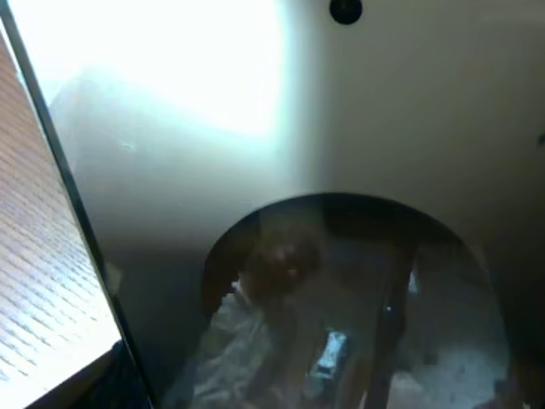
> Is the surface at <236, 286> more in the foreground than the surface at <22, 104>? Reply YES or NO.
YES
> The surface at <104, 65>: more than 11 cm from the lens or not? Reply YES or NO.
NO
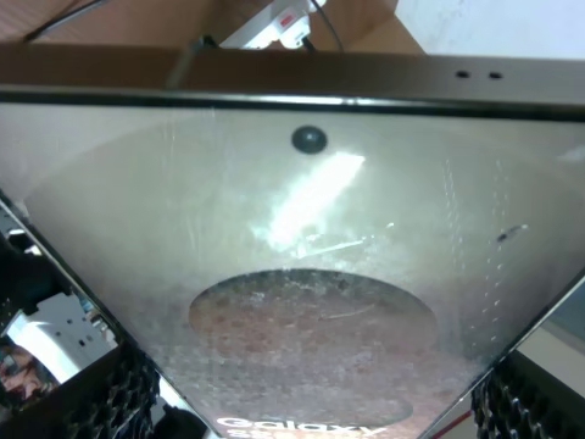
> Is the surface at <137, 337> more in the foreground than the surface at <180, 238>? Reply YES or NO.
NO
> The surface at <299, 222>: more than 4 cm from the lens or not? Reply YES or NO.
YES
